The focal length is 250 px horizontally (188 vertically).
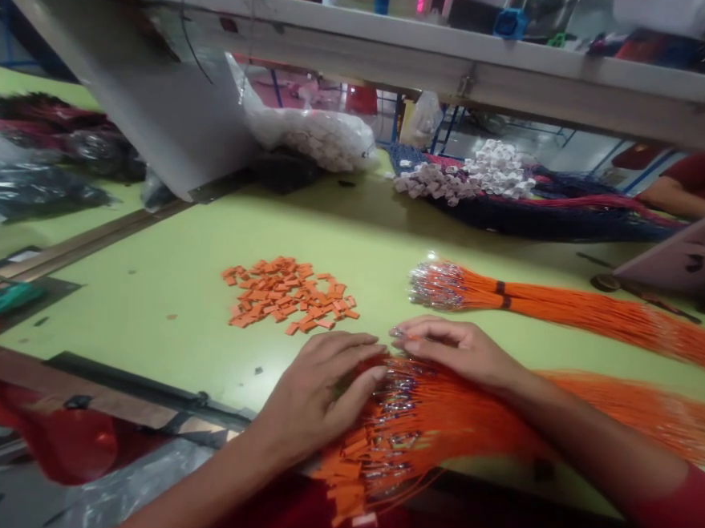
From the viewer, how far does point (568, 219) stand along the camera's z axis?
1.742ft

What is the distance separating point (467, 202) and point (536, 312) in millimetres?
359

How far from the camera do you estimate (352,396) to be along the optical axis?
0.746ft

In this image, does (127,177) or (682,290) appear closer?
(682,290)

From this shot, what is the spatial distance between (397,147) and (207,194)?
0.556m

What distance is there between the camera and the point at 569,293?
35.8 centimetres

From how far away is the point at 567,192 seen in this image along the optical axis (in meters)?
0.648

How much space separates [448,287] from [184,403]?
35.2 centimetres

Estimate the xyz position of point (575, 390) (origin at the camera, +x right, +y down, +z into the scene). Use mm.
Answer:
(276, 211, 266)

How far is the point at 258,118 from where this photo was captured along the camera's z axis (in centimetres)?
57.5

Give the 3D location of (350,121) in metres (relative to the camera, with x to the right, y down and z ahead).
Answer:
(0.000, -0.447, 0.620)

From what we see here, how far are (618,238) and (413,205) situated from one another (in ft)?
1.728

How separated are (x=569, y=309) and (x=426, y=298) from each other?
0.752ft

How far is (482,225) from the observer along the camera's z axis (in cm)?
53.2

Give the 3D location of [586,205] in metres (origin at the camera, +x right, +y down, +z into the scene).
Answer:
(0.618, -0.210, 0.565)

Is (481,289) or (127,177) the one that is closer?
(481,289)

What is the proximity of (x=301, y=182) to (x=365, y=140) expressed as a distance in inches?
8.63

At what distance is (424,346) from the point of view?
0.244 meters

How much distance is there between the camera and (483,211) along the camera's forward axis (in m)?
0.536

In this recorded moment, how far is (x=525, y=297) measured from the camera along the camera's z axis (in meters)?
0.357
